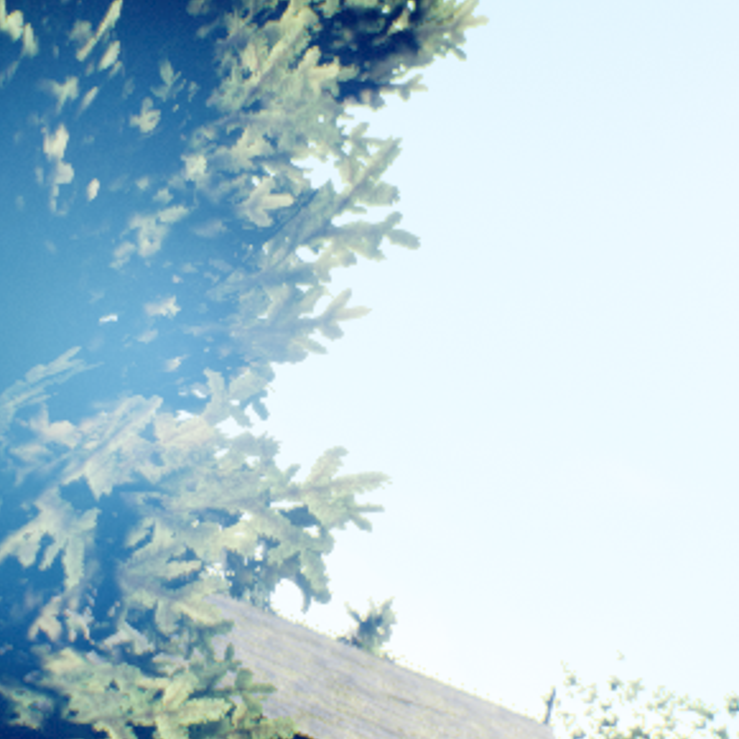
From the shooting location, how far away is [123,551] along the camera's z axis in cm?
700

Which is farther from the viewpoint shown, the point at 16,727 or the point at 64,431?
the point at 64,431

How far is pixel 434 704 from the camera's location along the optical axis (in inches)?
491

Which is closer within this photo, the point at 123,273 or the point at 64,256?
the point at 64,256

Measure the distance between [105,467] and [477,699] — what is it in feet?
37.9

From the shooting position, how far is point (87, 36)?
23.3 ft

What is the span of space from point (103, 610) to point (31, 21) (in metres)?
5.69

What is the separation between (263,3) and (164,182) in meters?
2.10

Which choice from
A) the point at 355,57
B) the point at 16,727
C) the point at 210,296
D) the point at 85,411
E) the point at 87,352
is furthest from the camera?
the point at 355,57

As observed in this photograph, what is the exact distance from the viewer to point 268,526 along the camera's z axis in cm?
656

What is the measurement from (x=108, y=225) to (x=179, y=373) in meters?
2.01

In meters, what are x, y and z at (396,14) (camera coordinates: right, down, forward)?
(0.30, -4.78, 11.18)

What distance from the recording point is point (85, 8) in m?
7.38

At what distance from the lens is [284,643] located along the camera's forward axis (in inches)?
500

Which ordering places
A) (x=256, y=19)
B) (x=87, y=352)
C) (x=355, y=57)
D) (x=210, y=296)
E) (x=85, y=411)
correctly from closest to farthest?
(x=87, y=352), (x=85, y=411), (x=210, y=296), (x=256, y=19), (x=355, y=57)

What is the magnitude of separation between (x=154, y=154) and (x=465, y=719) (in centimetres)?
915

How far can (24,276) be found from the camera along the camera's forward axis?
6581mm

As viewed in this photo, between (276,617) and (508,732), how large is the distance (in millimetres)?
4517

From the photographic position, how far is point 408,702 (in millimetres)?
11927

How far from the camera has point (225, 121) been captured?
7742 mm

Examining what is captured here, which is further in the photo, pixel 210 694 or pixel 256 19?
pixel 256 19

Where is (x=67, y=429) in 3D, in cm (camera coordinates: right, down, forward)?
(-260, 52, 670)

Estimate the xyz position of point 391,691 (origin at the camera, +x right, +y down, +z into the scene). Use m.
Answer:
(0.26, 4.77, 12.17)
